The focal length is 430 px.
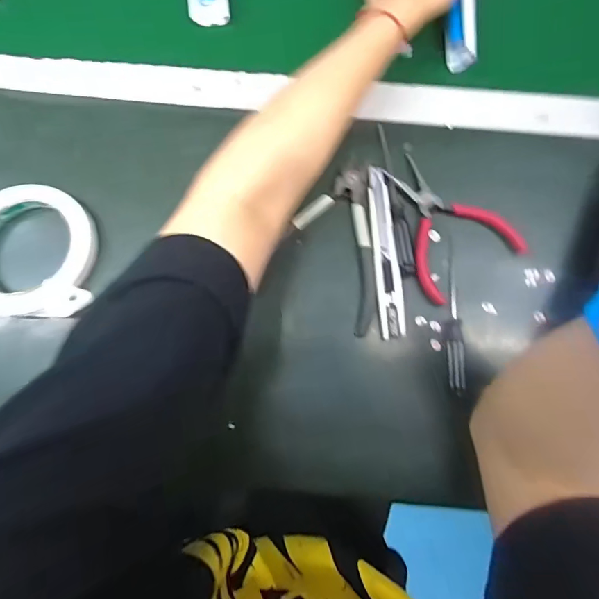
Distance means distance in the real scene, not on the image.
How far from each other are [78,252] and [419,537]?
0.453 m

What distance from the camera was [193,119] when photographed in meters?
0.380

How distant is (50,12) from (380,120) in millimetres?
747

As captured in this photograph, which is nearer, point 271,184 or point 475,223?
point 271,184

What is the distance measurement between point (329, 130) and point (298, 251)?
0.111 metres

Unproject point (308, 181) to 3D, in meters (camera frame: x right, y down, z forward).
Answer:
(0.007, -0.085, 0.293)

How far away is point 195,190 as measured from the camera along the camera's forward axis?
0.789 ft

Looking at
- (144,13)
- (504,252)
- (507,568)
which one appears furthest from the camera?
(144,13)

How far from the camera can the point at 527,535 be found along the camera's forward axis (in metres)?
0.270

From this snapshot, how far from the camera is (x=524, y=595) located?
26.8cm

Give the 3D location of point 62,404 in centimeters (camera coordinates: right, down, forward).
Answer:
(-8.6, 3.7, 16.4)

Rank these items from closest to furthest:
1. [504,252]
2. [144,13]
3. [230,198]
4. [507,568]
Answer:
[230,198]
[507,568]
[504,252]
[144,13]

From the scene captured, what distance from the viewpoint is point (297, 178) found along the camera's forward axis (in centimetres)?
27.7

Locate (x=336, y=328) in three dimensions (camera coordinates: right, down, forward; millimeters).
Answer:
(33, 23, 374)

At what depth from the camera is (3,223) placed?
36.0 cm

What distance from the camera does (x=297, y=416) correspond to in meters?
0.377

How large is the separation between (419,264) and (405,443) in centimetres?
14.4

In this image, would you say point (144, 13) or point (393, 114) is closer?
point (393, 114)

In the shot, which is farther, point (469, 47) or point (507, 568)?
point (469, 47)

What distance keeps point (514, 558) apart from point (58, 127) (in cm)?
48.0

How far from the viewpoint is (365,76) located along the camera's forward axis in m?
0.312

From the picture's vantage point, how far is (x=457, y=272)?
345 mm

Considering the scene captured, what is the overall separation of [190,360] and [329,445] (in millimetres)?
203
